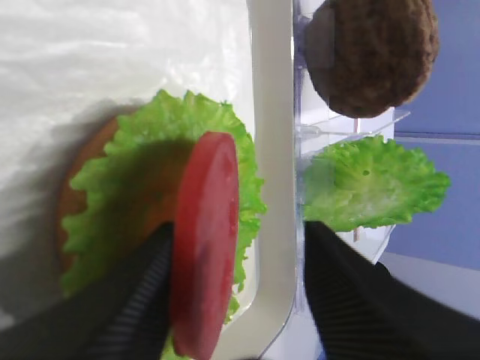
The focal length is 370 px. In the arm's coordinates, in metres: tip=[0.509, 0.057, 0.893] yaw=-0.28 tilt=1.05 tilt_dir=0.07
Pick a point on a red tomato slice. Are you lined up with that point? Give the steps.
Red tomato slice: at (207, 202)
Spot straight below the gripper: (219, 243)
Offset right in the picture ≈ -0.014 m
Offset up in the picture ≈ 0.017 m
Picture right, in the arm's axes = (cos(yaw), sin(yaw)) = (cos(-0.28), sin(-0.28)) = (0.961, -0.276)
Picture up, in the arm's axes = (-sin(yaw), cos(yaw)) = (0.276, 0.961)
Move = offset right * picture right + offset up * picture up = -0.014 * (0.961, -0.276) + 0.017 * (0.276, 0.961) = (-0.009, 0.020) m
Goal = tip + move = (0.509, 0.057) + (-0.009, 0.020) = (0.500, 0.077) m
Length of the move = sqrt((-0.009)^2 + 0.020^2) = 0.022 m
Lined up (within 0.02 m)? 0.022 >= 0.02, so no
